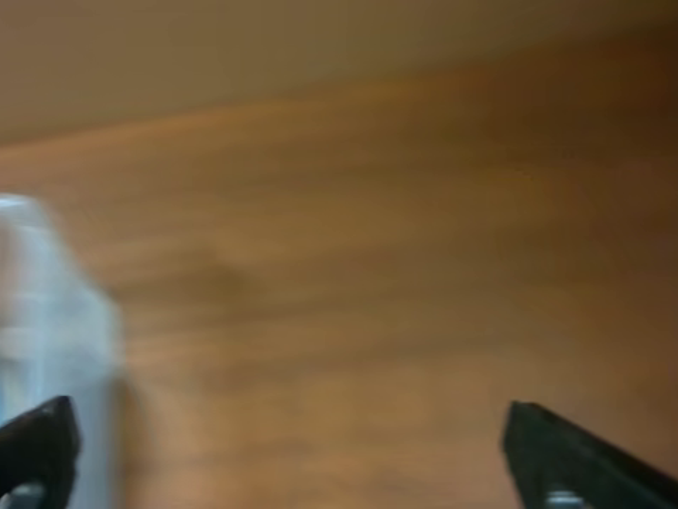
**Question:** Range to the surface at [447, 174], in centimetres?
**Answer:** 42.6 cm

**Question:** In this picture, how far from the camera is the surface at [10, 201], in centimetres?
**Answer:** 26.2 cm

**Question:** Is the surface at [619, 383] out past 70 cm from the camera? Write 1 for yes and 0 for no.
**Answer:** 0

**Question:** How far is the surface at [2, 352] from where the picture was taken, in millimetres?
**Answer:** 354 mm

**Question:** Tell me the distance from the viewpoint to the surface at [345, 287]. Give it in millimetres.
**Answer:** 381 mm

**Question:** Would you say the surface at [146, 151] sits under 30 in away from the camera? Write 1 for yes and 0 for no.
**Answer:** 1

